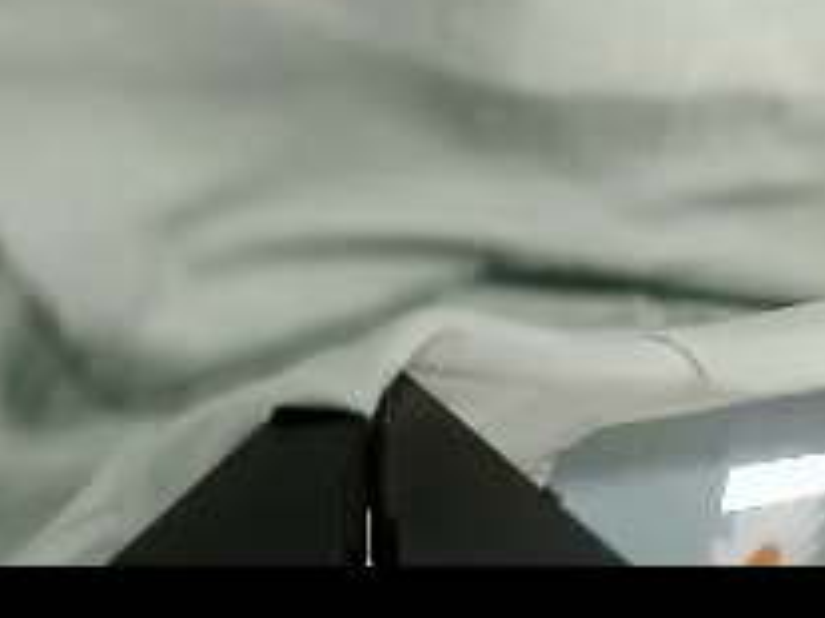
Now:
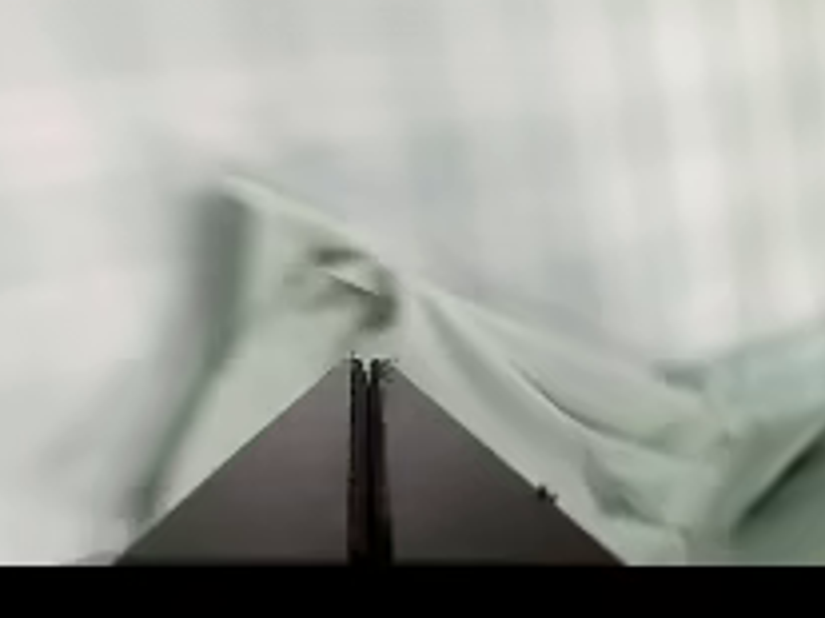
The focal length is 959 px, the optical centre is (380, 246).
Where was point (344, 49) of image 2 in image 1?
out of view
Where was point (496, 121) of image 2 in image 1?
out of view
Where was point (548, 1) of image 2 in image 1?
out of view
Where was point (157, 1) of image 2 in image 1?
out of view
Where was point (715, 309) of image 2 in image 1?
out of view
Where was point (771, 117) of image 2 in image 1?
out of view
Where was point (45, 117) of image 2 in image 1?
out of view
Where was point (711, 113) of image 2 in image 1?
out of view
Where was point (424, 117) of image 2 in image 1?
out of view
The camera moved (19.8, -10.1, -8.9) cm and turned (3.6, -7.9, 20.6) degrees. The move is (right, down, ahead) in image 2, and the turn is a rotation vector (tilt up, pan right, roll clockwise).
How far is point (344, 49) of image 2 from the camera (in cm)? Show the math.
In image 1: out of view, so can't triangulate
Depth ≈ 45.5 cm
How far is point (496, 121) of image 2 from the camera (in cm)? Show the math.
In image 1: out of view, so can't triangulate
Depth ≈ 50.5 cm
